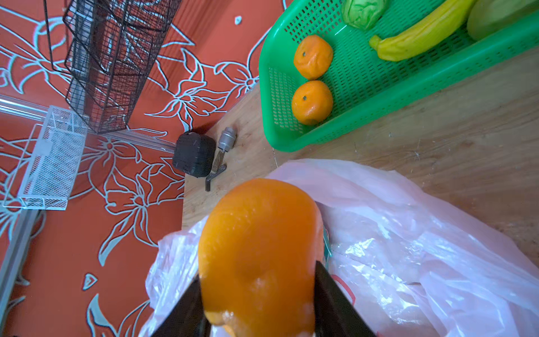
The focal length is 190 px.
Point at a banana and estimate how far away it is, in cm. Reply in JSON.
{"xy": [427, 33], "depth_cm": 23.9}
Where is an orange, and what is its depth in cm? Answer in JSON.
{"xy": [313, 56], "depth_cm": 35.1}
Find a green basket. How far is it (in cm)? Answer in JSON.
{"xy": [373, 86], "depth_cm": 30.5}
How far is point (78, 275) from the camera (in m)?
0.57
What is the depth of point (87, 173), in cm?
66.0
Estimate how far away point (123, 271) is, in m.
0.64
